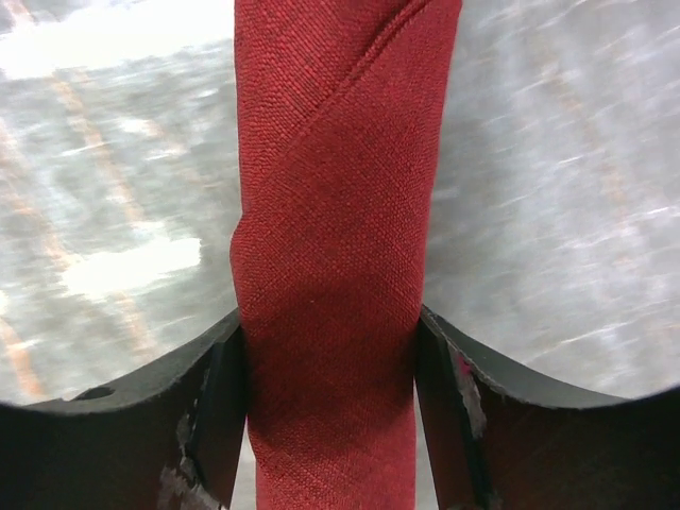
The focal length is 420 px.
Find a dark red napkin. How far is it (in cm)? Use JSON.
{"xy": [341, 79], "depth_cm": 9.6}
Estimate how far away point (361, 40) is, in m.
0.10
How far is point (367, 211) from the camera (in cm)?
10.5
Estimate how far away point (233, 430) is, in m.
0.12
